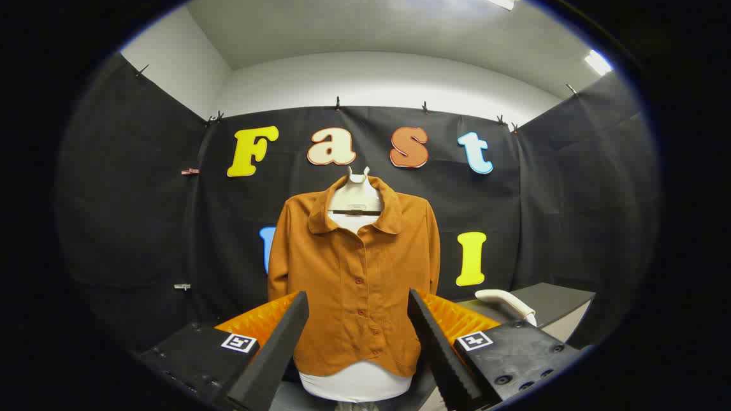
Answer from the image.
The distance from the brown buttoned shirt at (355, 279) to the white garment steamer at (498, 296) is 41.0 cm.
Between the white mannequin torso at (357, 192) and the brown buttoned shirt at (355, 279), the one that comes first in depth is the brown buttoned shirt.
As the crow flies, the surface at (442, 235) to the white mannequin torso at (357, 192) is 58.1 cm.
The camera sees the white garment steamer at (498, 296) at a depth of 44.6 cm.
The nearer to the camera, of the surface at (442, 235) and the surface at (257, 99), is the surface at (442, 235).
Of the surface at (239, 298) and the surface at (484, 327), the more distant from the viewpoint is the surface at (239, 298).
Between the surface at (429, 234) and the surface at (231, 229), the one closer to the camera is the surface at (429, 234).
